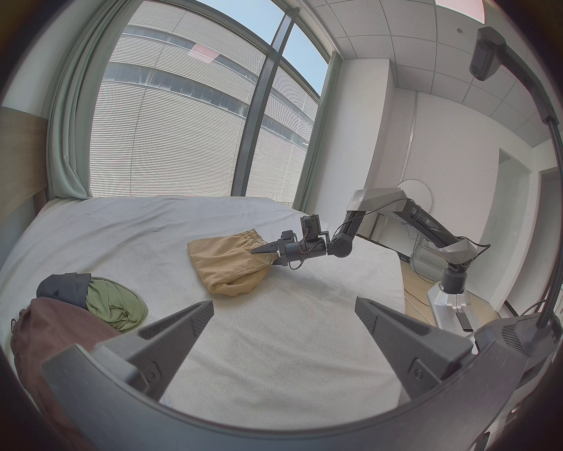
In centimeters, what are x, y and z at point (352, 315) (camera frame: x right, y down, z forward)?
(19.8, 25.1, 36.0)

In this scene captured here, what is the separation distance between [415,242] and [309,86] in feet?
9.452

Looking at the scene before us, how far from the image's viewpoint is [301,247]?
429mm

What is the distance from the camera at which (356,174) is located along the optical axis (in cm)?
182.7

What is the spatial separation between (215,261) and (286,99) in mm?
1964

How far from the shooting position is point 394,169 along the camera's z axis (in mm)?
2035

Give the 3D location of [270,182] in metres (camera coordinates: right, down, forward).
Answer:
(-0.136, -0.523, 1.822)

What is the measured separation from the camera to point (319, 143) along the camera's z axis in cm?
194.0

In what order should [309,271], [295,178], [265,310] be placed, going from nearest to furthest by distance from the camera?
1. [265,310]
2. [309,271]
3. [295,178]

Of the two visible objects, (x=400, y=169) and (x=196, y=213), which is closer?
(x=196, y=213)

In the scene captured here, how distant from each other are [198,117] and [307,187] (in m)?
1.588

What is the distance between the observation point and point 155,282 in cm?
29.0

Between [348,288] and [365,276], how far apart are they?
0.526 ft

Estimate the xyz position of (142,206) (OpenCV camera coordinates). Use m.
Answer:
(-0.757, -0.103, 0.646)

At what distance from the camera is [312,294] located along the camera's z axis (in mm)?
417

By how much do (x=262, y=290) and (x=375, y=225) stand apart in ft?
7.939

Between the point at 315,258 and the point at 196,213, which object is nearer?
the point at 315,258

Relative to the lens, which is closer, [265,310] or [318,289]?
[265,310]

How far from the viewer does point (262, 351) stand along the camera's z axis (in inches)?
9.07

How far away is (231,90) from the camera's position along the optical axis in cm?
107.7

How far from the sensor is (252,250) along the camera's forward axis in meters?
0.454

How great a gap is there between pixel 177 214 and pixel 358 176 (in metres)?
2.006

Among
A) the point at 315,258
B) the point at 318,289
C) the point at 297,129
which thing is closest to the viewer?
the point at 318,289
